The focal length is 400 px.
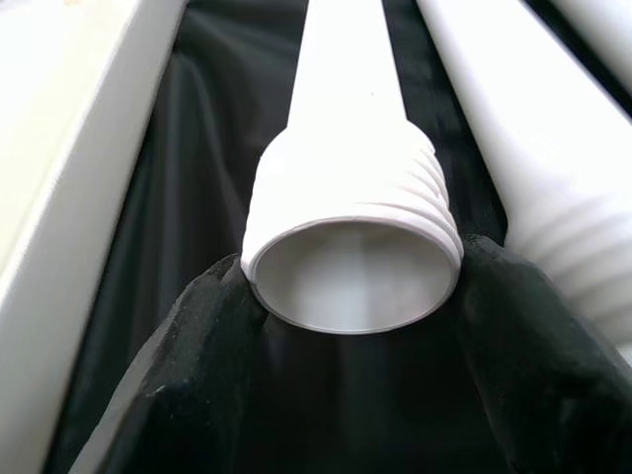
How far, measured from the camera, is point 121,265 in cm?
14.2

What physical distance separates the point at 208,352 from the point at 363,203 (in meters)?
0.036

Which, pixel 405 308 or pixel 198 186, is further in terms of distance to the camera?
pixel 198 186

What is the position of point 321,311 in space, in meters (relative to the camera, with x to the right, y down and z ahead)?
(0.001, 0.020, 0.098)

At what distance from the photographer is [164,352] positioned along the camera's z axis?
62 millimetres

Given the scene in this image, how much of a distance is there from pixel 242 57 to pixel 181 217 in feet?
0.432

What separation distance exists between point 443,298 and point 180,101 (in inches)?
7.44

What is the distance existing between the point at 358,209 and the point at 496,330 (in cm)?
3.1

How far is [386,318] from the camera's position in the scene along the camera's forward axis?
96 millimetres

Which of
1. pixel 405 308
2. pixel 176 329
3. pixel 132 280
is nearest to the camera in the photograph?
pixel 176 329

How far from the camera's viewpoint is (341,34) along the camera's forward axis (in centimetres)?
14.8

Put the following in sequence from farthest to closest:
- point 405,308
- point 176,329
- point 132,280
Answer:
1. point 132,280
2. point 405,308
3. point 176,329

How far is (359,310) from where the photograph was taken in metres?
0.099

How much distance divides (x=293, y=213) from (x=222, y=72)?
189 mm

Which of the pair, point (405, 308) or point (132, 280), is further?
point (132, 280)

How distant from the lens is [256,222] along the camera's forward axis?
3.21 inches

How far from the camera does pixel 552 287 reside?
6.8cm

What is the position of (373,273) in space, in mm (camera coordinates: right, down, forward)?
(14, 10, 102)

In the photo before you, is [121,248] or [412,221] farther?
[121,248]

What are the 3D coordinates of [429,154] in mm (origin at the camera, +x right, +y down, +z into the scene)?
(26, -18, 92)

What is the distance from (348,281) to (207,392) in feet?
0.163

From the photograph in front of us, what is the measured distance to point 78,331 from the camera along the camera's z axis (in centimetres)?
13.4

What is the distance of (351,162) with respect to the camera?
80 millimetres
